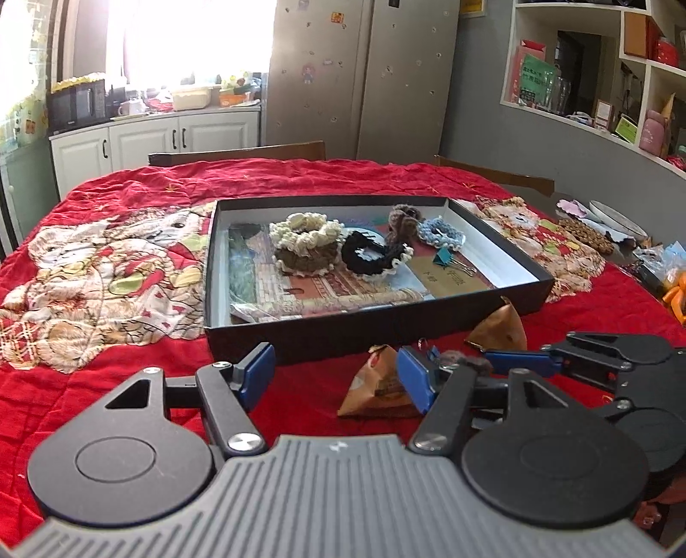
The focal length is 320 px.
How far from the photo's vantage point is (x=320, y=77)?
4.042 ft

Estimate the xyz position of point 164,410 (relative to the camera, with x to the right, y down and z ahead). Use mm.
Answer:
(-46, 36, 69)

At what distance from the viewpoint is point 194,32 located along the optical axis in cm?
150.9

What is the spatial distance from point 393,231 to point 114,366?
29.7cm

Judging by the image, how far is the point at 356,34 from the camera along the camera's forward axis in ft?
3.764

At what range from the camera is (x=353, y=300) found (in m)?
0.272

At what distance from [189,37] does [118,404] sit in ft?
7.734

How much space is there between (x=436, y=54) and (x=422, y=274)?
150.4 cm

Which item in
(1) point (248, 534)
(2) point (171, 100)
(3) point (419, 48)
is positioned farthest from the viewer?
(2) point (171, 100)

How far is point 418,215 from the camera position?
35.4 centimetres

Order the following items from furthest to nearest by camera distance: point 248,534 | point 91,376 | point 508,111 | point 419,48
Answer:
point 419,48, point 508,111, point 91,376, point 248,534

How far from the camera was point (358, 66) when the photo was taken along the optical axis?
123.9cm

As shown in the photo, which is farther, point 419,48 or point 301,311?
point 419,48

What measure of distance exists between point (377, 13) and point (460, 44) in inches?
20.10

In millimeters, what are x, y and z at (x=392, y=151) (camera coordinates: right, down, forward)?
(264, -607, 1511)

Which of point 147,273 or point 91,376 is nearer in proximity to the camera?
point 91,376

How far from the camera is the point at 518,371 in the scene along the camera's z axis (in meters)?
0.089

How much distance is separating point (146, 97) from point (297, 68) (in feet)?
3.503

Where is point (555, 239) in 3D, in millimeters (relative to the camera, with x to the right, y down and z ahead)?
(376, -57, 461)

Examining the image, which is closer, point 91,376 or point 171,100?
point 91,376

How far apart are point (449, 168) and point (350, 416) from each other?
0.691 meters

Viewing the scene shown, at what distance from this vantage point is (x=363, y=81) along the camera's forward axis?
1.286m

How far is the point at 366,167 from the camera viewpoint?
2.102 feet
